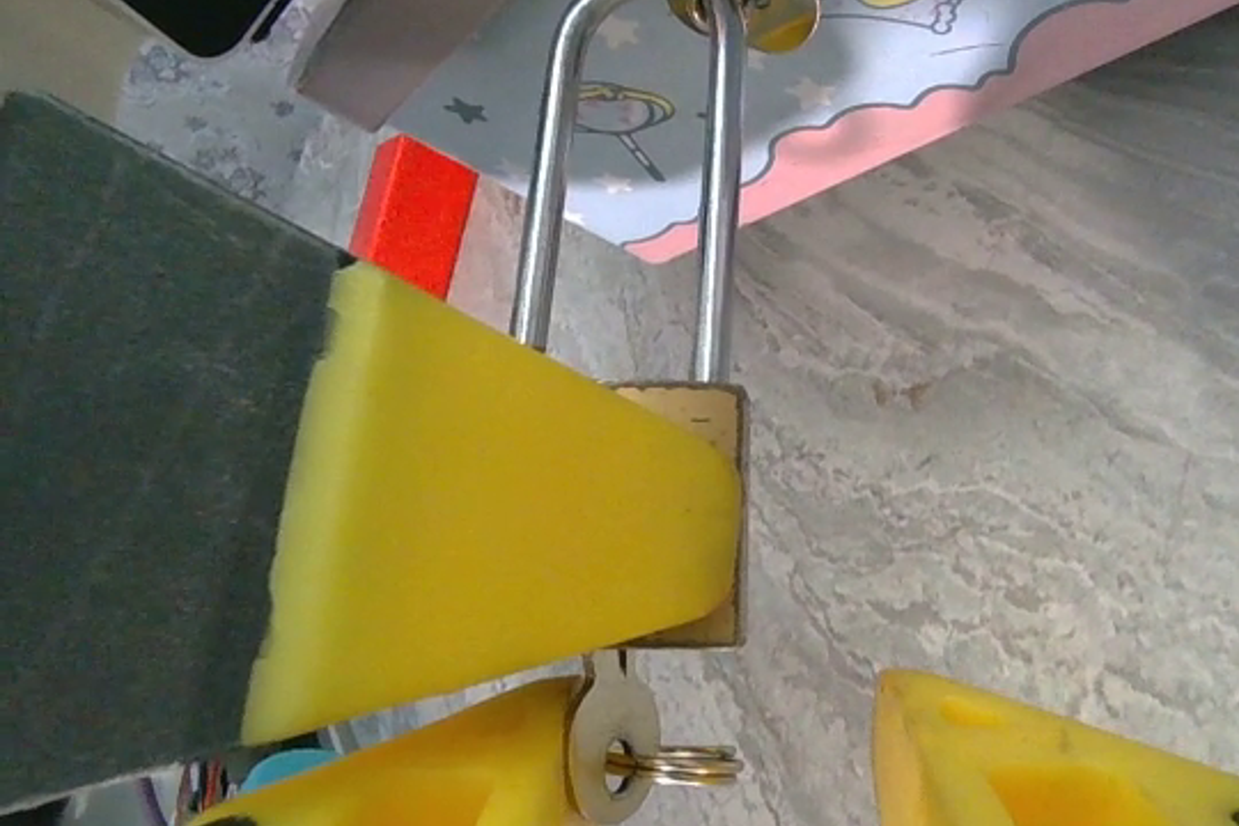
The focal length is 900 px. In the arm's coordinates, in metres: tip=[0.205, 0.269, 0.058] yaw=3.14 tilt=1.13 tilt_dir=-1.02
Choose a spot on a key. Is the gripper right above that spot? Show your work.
Key: pixel (606, 737)
Going straight down, the gripper lands at: (747, 721)
Offset right in the image ≈ -0.002 m
Offset up in the image ≈ -0.001 m
Image right, in the arm's axes = (cos(yaw), sin(yaw)) = (cos(3.14), sin(3.14)) = (-1.000, 0.002)
Image up, in the arm's axes = (-sin(yaw), cos(yaw)) = (-0.002, -1.000)
Move = offset right * image right + offset up * image up = -0.002 * (-1.000, 0.002) + (-0.001) * (-0.002, -1.000) = (0.002, 0.001) m
Target = tip + move = (0.205, 0.269) + (0.002, 0.001) = (0.207, 0.270) m
Distance to move = sqrt(0.002^2 + 0.001^2) = 0.002 m
Lined up (within 0.02 m)? 0.002 < 0.02, so yes
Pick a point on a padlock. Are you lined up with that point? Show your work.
Padlock: pixel (705, 418)
Going straight down, the gripper lands at: (747, 721)
Offset right in the image ≈ 0.011 m, ignoring height (the point only appears left of the landing spot because of the viewpoint)
Offset up in the image ≈ 0.027 m
Image right, in the arm's axes = (cos(yaw), sin(yaw)) = (cos(3.14), sin(3.14)) = (-1.000, 0.002)
Image up, in the arm's axes = (-sin(yaw), cos(yaw)) = (-0.002, -1.000)
Move = offset right * image right + offset up * image up = 0.011 * (-1.000, 0.002) + 0.027 * (-0.002, -1.000) = (-0.011, -0.027) m
Target = tip + move = (0.205, 0.269) + (-0.011, -0.027) = (0.194, 0.242) m
Distance to move = sqrt((-0.011)^2 + (-0.027)^2) = 0.029 m
Lined up (within 0.02 m)? 0.029 >= 0.02, so no
